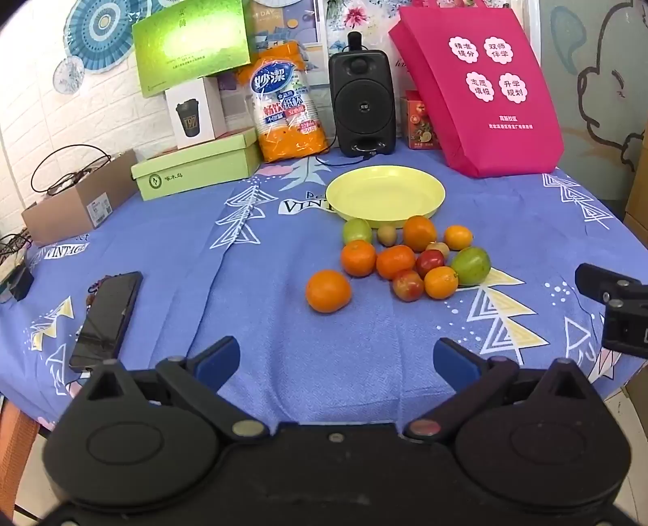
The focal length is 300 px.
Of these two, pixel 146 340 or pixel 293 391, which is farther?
pixel 146 340

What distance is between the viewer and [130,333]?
28.8 centimetres

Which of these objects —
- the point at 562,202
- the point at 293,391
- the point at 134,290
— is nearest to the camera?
the point at 293,391

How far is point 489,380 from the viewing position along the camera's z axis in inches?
2.93

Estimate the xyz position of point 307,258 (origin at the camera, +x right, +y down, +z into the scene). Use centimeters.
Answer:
(-3.3, -1.0, 36.0)

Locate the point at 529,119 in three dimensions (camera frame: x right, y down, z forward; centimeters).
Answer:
(40.7, -31.0, 48.3)

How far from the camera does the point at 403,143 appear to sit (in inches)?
25.08

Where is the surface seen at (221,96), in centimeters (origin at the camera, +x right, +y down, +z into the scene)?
(-27.3, -41.2, 60.9)

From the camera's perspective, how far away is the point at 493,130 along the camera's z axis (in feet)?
1.568

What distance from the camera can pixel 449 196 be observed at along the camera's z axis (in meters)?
0.453

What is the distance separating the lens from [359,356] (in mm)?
249

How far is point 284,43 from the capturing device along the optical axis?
0.545 m

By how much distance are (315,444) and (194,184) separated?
2.091 ft

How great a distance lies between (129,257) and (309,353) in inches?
14.24

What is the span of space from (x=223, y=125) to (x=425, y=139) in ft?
1.511

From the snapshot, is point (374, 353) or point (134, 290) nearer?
point (374, 353)

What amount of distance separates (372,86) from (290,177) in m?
0.245

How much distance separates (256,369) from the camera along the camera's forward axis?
0.799ft

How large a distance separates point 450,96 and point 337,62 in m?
0.225

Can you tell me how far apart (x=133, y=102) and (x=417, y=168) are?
732mm

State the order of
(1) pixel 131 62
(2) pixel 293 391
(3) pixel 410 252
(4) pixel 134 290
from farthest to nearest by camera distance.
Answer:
(1) pixel 131 62 → (4) pixel 134 290 → (3) pixel 410 252 → (2) pixel 293 391

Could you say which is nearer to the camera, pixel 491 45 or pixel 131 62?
pixel 491 45

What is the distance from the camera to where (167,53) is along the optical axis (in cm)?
45.8
